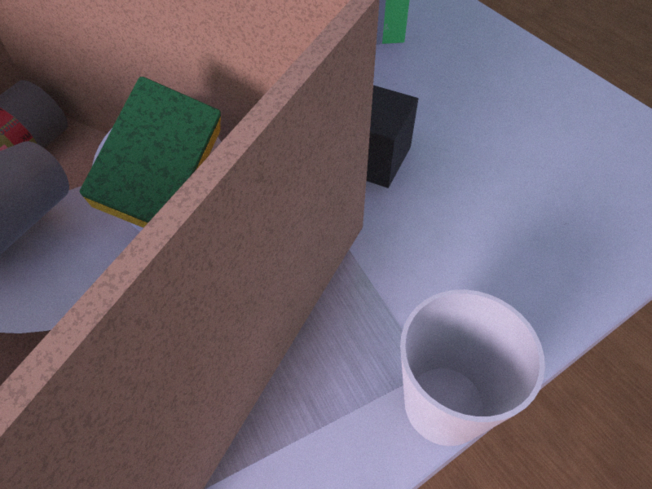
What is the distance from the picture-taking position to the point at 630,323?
1092 millimetres

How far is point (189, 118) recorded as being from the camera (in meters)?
0.346

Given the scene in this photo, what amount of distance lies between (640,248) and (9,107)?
58.6 centimetres

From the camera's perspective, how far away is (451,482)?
0.920 meters

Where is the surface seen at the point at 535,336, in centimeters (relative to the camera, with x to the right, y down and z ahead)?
(12.5, 5.5, 32.0)

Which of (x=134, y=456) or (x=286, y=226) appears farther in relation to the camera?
(x=286, y=226)

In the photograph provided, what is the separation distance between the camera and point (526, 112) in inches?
22.64

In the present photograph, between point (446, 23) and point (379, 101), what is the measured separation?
257 mm

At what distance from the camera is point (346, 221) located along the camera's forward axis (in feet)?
1.409

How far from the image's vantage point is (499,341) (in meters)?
0.351

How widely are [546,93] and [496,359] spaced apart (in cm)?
36.2

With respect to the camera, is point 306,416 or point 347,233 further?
point 347,233

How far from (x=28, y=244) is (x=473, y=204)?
39.1cm

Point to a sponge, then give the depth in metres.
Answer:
[150,151], 0.336 metres

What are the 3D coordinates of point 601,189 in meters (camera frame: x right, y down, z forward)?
(0.262, -0.052, 0.510)

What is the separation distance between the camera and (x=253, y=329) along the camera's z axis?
32.9cm

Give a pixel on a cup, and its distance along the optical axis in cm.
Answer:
(467, 365), 38.9 cm

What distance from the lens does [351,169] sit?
0.389 metres

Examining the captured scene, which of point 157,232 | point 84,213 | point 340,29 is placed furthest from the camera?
point 84,213
